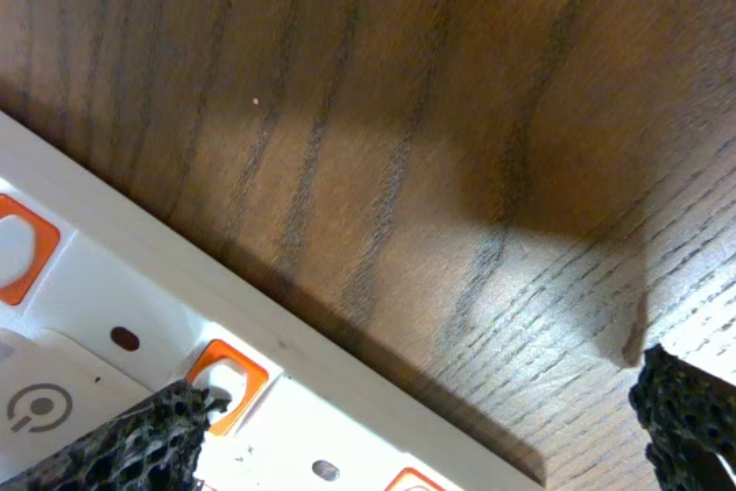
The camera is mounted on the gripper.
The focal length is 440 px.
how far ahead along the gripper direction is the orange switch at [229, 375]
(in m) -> The orange switch at [229, 375] is 0.005 metres ahead.
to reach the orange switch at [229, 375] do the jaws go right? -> No.
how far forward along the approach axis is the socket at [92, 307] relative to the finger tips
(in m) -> 0.009 metres in the pointing direction.
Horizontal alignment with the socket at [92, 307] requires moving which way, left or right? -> Going by the photo, left.
